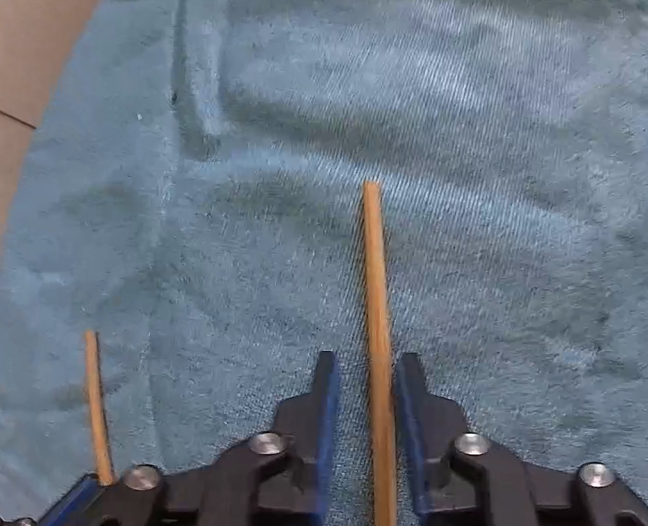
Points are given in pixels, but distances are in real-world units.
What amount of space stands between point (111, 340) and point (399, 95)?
0.507 feet

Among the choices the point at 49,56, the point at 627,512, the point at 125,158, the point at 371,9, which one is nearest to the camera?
the point at 627,512

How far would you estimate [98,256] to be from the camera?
169mm

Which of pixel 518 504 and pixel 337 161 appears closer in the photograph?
pixel 518 504

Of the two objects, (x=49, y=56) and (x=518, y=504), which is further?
(x=49, y=56)

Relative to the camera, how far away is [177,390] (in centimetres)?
15.0

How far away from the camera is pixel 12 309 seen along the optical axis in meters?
0.187

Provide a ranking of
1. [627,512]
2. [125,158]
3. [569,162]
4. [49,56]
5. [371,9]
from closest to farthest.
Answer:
[627,512], [569,162], [371,9], [125,158], [49,56]

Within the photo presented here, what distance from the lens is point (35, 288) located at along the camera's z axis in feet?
0.597

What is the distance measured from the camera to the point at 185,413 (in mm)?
148

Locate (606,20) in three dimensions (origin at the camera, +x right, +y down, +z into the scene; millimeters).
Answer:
(112, -99, 115)

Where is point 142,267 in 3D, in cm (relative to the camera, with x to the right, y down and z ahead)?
(-7.6, 0.2, 16.0)

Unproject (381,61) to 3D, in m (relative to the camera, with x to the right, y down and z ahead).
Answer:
(0.021, -0.076, 0.141)

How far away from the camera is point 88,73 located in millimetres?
192

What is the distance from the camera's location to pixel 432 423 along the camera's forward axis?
8.7 centimetres

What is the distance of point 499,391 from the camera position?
0.116 metres

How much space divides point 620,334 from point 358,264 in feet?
0.299

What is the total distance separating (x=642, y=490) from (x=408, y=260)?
122mm

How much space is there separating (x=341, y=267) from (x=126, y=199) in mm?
104

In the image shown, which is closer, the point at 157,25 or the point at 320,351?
the point at 320,351

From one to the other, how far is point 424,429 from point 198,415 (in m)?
0.096

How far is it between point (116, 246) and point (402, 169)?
0.412 feet

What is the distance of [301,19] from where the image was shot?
6.04 inches
